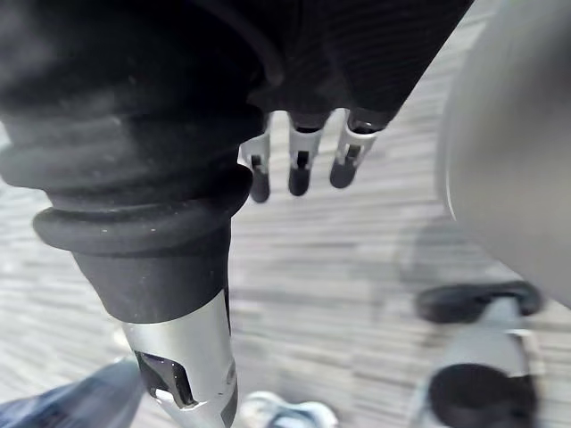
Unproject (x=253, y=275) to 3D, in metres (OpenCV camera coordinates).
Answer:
(-0.063, 0.131, 0.682)

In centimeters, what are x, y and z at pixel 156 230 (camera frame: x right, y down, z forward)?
(-2.4, 0.1, 5.3)

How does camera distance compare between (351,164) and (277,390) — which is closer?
(351,164)

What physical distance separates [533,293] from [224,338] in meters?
0.591

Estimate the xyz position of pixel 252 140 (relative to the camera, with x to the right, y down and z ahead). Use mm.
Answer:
(-12, -40, 130)

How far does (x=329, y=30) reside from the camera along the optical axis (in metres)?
0.060

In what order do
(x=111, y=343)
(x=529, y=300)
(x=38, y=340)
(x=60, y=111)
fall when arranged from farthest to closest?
(x=38, y=340), (x=111, y=343), (x=529, y=300), (x=60, y=111)

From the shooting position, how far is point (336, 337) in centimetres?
60.2

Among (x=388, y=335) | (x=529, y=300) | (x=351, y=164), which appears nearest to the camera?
(x=351, y=164)

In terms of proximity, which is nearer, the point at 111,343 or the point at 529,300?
the point at 529,300

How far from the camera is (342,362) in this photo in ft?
1.965

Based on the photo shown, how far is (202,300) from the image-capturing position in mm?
67

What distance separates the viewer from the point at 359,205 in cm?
57.0

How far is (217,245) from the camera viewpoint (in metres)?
0.067

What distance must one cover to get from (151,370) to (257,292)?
0.628 metres

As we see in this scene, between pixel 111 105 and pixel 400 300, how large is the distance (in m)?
0.598

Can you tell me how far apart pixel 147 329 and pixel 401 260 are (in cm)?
55.5

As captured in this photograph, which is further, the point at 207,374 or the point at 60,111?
the point at 207,374

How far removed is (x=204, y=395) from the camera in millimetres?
72

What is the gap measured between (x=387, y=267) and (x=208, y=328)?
0.542 meters

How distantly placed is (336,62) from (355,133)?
2.13 inches

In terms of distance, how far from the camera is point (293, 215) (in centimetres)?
63.2

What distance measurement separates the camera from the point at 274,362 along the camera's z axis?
2.192 feet
